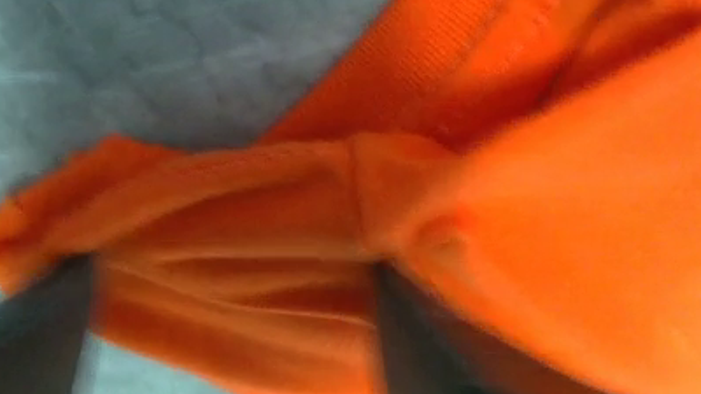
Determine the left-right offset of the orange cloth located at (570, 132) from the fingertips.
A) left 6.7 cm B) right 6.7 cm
B

